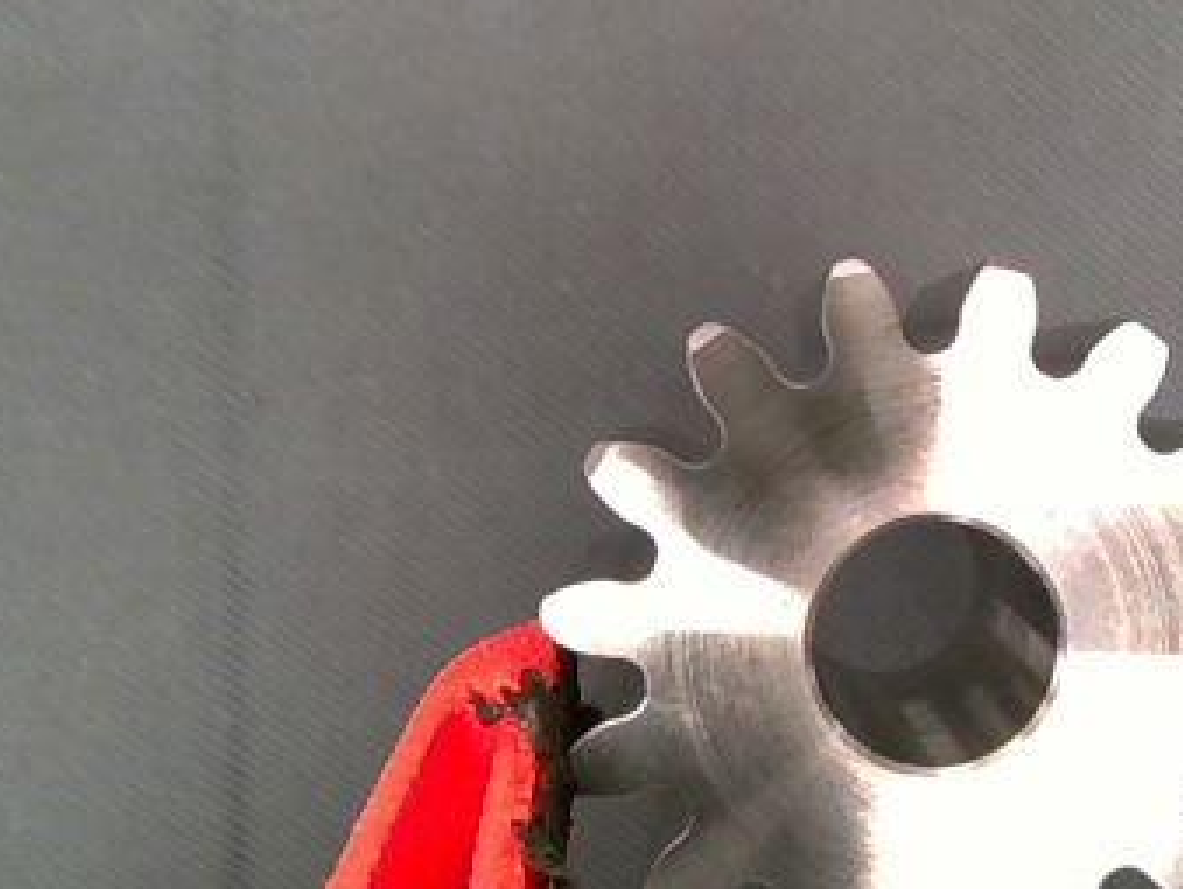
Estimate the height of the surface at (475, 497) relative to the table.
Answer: Its height is 0.0 centimetres.
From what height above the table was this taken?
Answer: The camera is at 15.2 centimetres.
